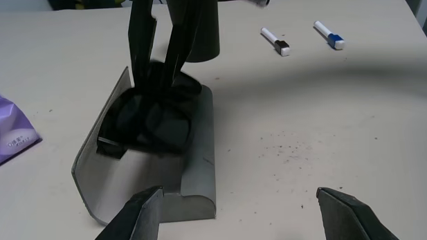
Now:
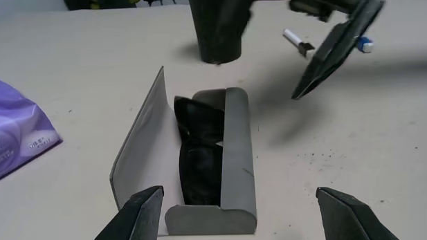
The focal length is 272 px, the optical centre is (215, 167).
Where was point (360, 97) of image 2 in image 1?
[328, 93]
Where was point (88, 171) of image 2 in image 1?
[67, 167]
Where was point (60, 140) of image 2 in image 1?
[39, 139]
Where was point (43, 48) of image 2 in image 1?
[24, 48]
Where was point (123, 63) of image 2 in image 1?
[104, 63]
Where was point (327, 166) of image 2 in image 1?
[293, 157]
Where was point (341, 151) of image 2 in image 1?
[307, 143]
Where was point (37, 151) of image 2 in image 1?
[16, 150]
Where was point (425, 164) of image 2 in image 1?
[382, 153]
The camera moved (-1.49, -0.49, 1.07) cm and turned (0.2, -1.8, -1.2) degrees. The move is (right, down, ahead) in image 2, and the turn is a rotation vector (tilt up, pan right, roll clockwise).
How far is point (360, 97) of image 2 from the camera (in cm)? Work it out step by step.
In image 1: (328, 93)
Lens distortion: small
Without the rotation = (328, 93) rotated by (-0.2, 1.8, 1.2) degrees = (340, 96)
Shift in x = 340 − 360 = -20 px
Pixels from centre = 340 − 215 = 125 px
Depth = (focal length × move right − pixels from centre × move ahead) ÷ shift = (272 × (-1.49) − 125 × 1.07) ÷ (-20) = (-405.28 − 133.75) ÷ (-20) = -539.03 ÷ (-20) = 27.0 cm
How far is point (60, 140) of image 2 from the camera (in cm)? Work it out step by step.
In image 1: (39, 139)
Lens distortion: small
Without the rotation = (39, 139) rotated by (-0.2, 1.8, 1.2) degrees = (52, 137)
Shift in x = 52 − 60 = -8 px, too small to triangulate
Depth by eye ≈ 28.0 cm
